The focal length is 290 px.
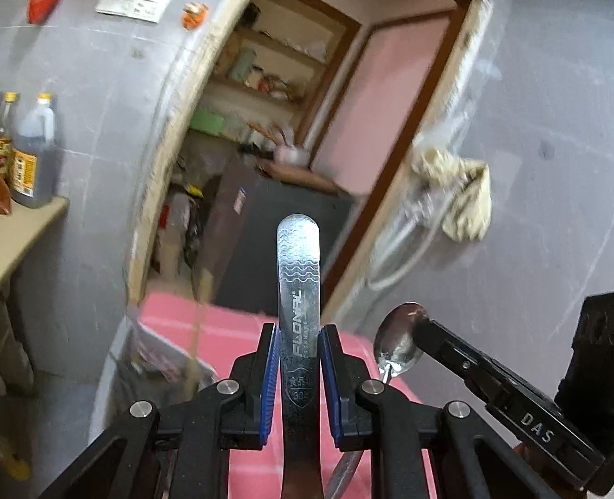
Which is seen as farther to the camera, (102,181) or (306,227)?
(102,181)

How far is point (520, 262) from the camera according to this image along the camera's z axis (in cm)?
61.7

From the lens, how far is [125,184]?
22.71 inches

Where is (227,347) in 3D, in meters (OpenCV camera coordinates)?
(-0.115, 0.143, 0.392)

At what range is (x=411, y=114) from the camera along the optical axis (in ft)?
2.916

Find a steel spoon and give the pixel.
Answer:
(397, 342)

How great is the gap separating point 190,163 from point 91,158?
1.304m

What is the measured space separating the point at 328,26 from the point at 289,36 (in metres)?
0.302

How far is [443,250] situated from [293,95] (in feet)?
5.082

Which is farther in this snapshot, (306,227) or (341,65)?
(341,65)

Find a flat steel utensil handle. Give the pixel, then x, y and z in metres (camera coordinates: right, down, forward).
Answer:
[299,252], at (-0.003, 0.001, 0.119)

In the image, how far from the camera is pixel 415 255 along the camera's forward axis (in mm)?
889

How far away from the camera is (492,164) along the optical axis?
73.4 cm

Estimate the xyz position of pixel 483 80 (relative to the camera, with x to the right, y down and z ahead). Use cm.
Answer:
(64.6, -62.0, 76.1)

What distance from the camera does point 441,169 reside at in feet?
2.467

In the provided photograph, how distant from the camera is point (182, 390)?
0.593ft

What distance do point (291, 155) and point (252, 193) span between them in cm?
42.4

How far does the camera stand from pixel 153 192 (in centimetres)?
62.6

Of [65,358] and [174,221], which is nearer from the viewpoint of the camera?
[65,358]
